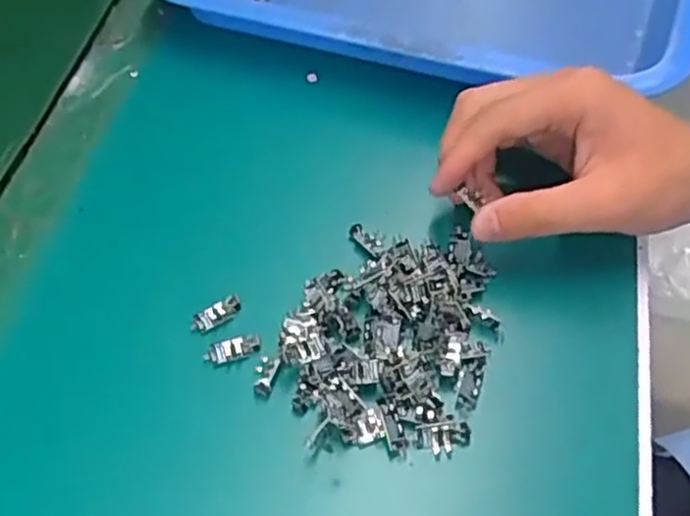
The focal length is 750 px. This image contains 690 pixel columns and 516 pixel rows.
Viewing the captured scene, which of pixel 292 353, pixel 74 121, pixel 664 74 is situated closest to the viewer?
pixel 292 353

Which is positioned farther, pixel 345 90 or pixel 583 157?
pixel 345 90

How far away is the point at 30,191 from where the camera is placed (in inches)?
16.66

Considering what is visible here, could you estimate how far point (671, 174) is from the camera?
1.138 ft

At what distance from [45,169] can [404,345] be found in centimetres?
23.7

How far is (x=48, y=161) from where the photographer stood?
0.438m

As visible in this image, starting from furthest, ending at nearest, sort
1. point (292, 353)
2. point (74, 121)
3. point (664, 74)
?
point (74, 121) > point (664, 74) > point (292, 353)

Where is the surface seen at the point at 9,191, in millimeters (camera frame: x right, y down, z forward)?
(-190, -37, 420)

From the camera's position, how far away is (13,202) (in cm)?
41.8

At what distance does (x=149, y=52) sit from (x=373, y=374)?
28.2 cm

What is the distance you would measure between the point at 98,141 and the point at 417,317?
229mm

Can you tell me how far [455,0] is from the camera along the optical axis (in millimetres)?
505

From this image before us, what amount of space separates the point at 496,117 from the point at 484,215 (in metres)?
0.047

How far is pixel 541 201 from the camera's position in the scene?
352 millimetres

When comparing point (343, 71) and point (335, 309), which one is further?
point (343, 71)

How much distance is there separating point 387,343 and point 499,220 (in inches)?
3.07

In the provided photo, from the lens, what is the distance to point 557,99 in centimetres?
34.6

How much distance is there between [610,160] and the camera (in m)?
0.346

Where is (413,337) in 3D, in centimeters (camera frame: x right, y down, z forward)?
(3.3, 3.8, 35.7)

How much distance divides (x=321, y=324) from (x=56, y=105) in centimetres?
23.8

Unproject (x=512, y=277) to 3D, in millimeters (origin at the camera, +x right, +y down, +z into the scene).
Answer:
(84, 10, 380)

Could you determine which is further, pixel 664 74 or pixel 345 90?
pixel 345 90

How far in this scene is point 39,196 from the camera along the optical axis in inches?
16.65
